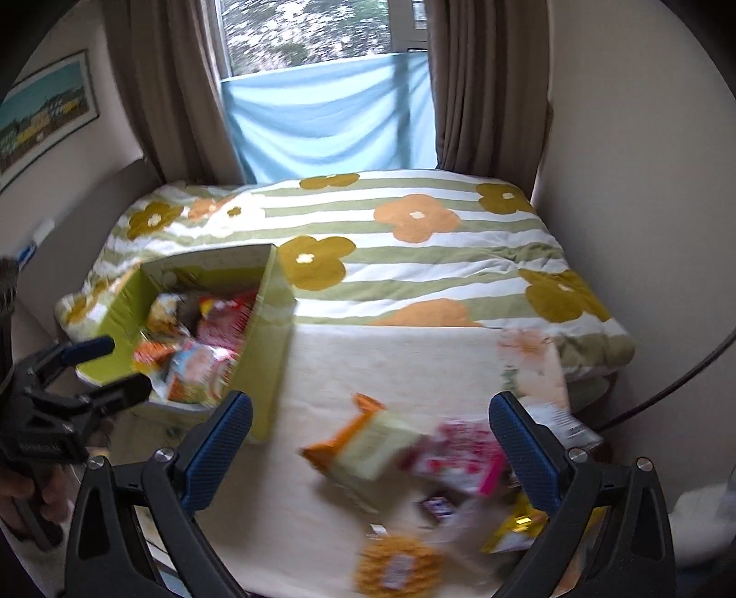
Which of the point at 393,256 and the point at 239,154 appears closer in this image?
the point at 393,256

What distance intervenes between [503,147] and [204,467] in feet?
5.030

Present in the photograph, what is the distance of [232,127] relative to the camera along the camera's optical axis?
1176 millimetres

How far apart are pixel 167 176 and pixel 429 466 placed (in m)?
1.850

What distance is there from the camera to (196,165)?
1.308 m

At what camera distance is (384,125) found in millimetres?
1230

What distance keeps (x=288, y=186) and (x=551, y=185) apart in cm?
120.5

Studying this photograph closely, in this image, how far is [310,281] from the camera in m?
0.766

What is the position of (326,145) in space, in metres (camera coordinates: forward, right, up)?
(1.314, -0.227, 0.908)

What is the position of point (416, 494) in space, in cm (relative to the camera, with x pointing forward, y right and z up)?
(26.9, 5.4, -20.3)

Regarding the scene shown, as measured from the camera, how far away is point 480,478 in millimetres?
232

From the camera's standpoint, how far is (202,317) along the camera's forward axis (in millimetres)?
372

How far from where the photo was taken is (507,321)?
0.565 metres

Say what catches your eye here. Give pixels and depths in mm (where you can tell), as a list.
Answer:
- round golden pack (398, 566)
- yellow packet (520, 529): 176 mm
- blue sheet (331, 124): 1230 mm
- flowered striped quilt (414, 258): 801 mm
- green cardboard box (272, 350): 340 mm
- pink bag (460, 456): 254 mm

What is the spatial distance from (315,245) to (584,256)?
0.986 metres

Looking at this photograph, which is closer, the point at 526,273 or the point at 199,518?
the point at 199,518

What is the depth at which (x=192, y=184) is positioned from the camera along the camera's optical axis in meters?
1.301

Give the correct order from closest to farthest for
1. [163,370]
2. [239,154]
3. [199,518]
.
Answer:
[199,518] < [163,370] < [239,154]
